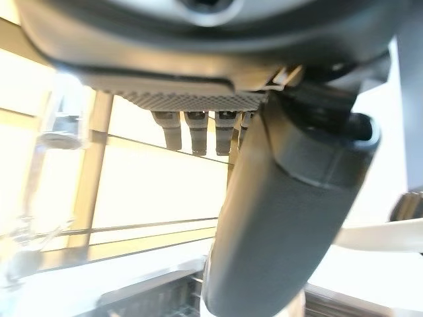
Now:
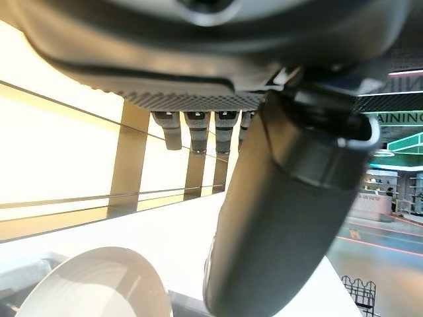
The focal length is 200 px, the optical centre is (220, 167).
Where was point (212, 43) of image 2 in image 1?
on the gripper
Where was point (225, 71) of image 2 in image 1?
on the gripper
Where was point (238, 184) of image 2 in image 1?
on the gripper
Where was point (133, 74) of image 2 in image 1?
on the gripper
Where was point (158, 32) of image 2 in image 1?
on the gripper
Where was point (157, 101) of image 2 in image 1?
on the gripper
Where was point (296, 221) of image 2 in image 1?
on the gripper
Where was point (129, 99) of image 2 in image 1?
on the gripper
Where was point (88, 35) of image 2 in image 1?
on the gripper
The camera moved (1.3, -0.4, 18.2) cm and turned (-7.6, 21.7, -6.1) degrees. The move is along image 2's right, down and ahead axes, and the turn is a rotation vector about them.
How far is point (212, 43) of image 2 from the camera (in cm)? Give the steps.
Same point in image 1: it moves with the camera, so can't triangulate
Depth by eye ≈ 4.4 cm
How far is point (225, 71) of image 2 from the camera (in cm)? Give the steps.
Same point in image 1: it moves with the camera, so can't triangulate
Depth by eye ≈ 5.2 cm
